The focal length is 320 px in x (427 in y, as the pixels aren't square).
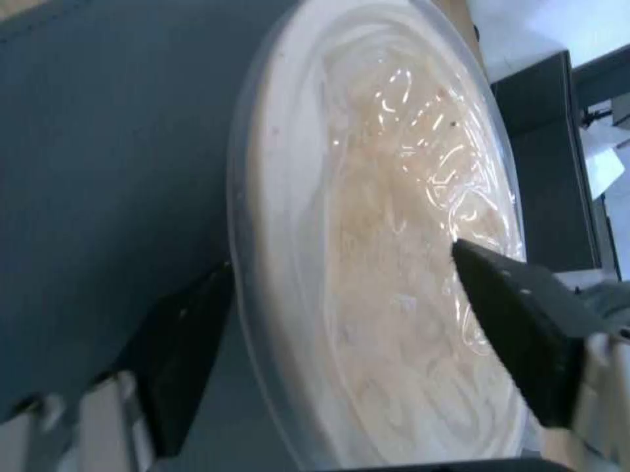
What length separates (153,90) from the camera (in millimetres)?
106

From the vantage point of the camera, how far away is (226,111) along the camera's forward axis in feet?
0.410

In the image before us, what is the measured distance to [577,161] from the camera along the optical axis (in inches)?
14.08

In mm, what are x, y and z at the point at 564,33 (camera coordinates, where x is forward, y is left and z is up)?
(396, -313, 195)

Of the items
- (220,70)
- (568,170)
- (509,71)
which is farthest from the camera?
(509,71)

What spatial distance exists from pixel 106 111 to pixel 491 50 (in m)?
0.495

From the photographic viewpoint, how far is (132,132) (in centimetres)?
10.3

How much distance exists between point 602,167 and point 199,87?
1.653 feet

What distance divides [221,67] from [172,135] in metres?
0.030

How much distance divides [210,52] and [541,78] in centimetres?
43.3

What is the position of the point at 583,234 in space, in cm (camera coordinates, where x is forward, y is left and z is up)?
(40.4, -34.2, 0.6)

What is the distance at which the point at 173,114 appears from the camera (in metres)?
0.110

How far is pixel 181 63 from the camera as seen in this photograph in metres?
0.112

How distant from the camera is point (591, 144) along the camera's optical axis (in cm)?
39.0

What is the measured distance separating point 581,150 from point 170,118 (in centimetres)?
42.6

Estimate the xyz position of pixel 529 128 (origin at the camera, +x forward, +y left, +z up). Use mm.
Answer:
(362, -246, 96)

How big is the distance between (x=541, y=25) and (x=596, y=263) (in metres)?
0.244

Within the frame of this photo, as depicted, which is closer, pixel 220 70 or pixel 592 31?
pixel 220 70

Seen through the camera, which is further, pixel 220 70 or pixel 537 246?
pixel 537 246

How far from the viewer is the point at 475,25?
0.436m

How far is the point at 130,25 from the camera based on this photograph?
0.339 ft

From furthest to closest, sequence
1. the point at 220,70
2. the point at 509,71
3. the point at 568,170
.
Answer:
the point at 509,71, the point at 568,170, the point at 220,70
